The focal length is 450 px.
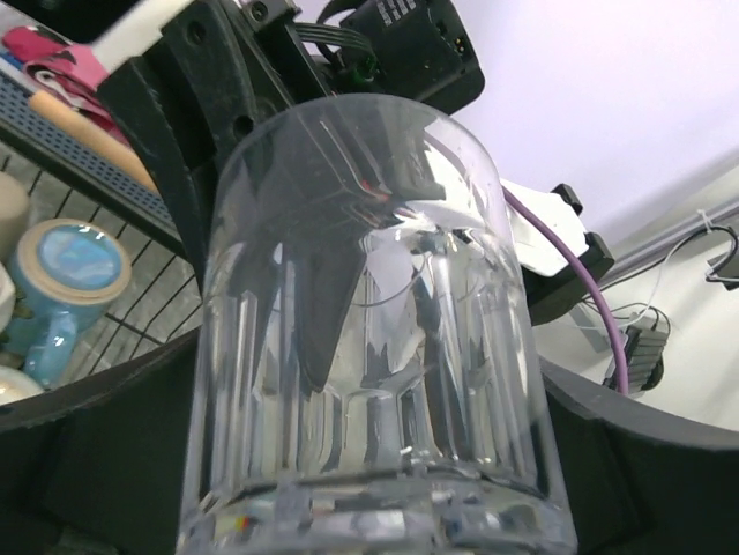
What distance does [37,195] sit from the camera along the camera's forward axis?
411mm

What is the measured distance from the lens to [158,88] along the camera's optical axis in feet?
0.486

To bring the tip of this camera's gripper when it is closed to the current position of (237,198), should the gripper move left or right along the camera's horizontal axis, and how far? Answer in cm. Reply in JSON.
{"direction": "left", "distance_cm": 2.3}

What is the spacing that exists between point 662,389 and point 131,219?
1.397 m

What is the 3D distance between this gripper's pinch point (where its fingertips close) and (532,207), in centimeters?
27.8

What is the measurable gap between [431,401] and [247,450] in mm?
31

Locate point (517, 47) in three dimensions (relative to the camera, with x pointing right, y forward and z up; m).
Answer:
(0.220, 0.657, 0.340)

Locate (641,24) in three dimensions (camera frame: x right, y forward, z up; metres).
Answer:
(0.389, 0.636, 0.363)

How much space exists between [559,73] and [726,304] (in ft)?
2.513

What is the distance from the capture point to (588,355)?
1.103 m

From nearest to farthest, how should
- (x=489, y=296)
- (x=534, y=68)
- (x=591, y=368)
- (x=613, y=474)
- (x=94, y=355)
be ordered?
(x=613, y=474) < (x=489, y=296) < (x=94, y=355) < (x=534, y=68) < (x=591, y=368)

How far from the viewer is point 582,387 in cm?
9.3

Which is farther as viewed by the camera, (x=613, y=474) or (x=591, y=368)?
(x=591, y=368)

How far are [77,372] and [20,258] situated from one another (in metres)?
0.162

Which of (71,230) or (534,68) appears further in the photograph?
(534,68)

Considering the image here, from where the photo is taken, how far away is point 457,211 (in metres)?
0.094

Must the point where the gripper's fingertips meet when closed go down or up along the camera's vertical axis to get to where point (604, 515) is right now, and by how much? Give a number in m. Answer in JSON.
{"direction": "down", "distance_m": 0.018}

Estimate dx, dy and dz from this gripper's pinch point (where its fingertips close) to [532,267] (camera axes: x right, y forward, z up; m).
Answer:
(0.150, 0.245, 0.029)

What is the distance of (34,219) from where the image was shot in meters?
0.415

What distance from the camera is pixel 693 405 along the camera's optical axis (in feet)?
4.304

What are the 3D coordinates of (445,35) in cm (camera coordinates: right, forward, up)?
(3.5, 20.4, 11.2)

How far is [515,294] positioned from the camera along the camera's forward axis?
0.095 m

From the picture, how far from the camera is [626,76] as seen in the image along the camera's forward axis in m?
0.683

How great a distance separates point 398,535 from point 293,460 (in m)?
0.019

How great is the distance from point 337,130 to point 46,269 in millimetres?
354

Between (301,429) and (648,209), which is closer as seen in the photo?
(301,429)

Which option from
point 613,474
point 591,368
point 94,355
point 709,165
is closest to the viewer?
point 613,474
